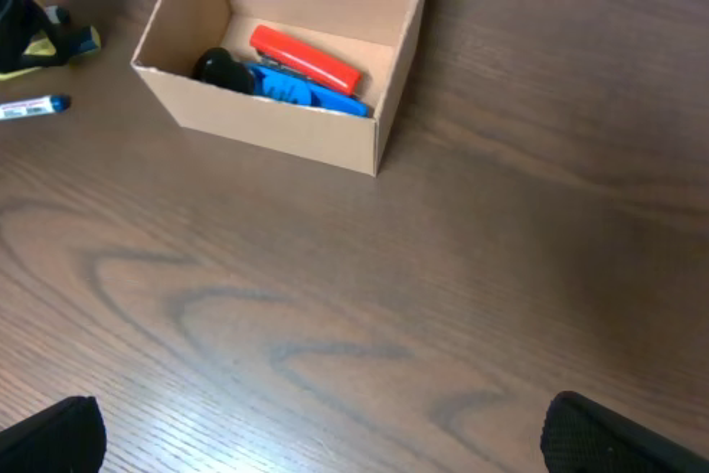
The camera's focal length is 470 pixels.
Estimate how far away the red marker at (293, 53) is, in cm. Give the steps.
Physical span ≈ 10.3 cm
Endpoints: (252, 33), (357, 86)
Span in pixels = √((357 - 252)² + (86 - 33)²) = 118 px
Distance from the camera = focal length · physical span / span in pixels = 470 · 10.3 / 118 = 41.0 cm
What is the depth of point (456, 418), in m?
0.361
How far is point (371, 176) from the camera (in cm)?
41.2
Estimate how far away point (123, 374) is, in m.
0.394
